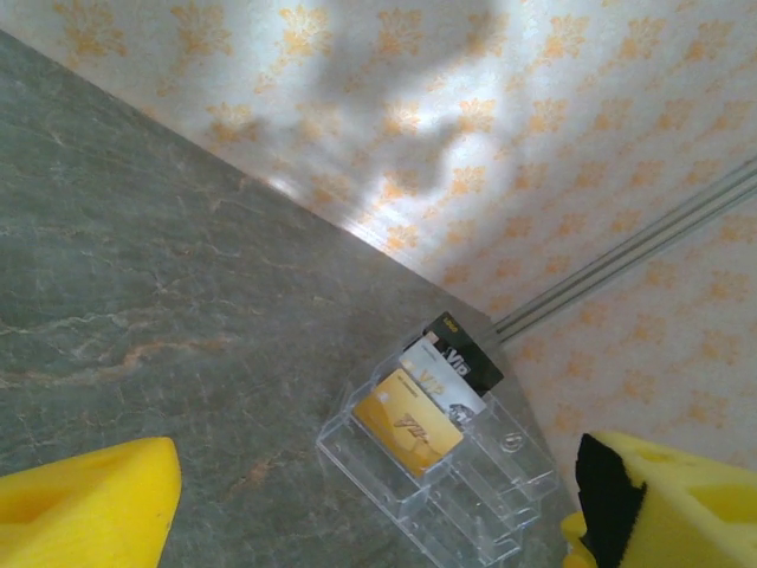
[request] Relative to the gripper, how far over to the left or right is the yellow card at (x=408, y=428), in inches? No need to be exact.
[reply] right: 1 inch
[request] I'd like the distance from the camera to the yellow card at (x=408, y=428). In inches, please. No need to be exact.
[reply] around 16 inches
